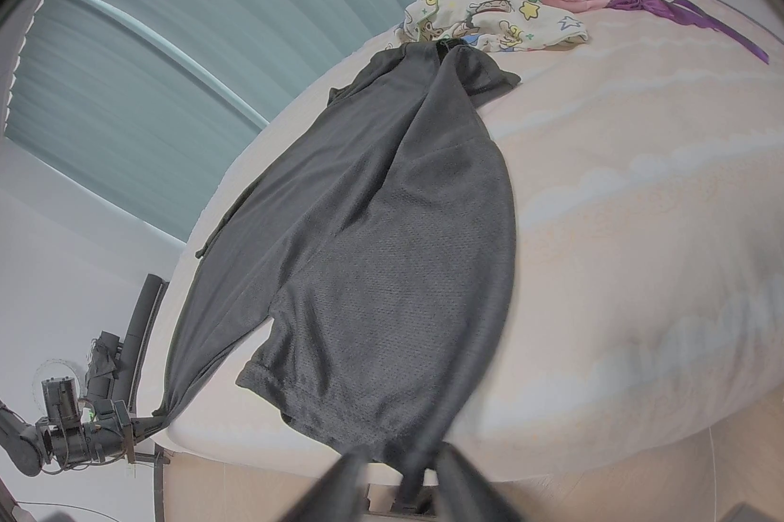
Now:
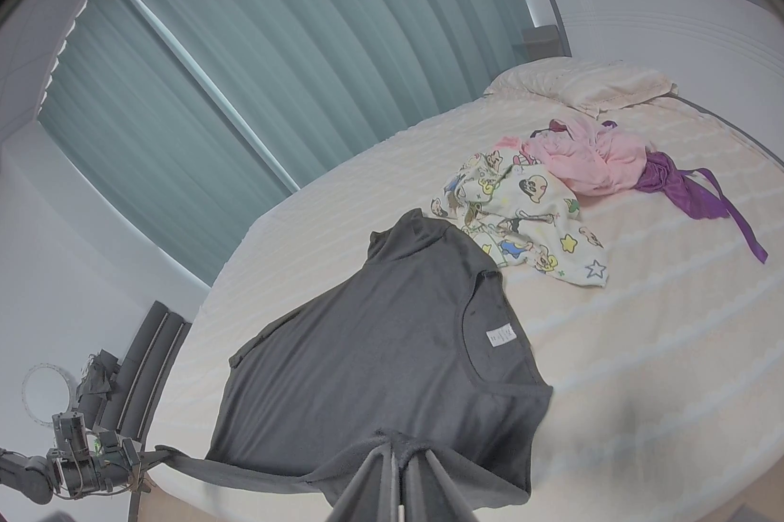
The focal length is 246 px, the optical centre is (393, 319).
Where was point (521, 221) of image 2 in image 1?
[475, 15]
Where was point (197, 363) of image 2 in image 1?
[173, 300]
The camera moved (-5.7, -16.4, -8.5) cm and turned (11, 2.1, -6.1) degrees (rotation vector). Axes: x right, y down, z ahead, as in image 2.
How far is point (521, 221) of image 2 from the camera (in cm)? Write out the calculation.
Match in image 1: (475, 15)
Lens distortion: too large to triangulate
Depth ≈ 30.4 cm
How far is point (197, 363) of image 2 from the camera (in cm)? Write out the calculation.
Match in image 1: (173, 300)
Lens distortion: too large to triangulate
Depth ≈ 67.3 cm
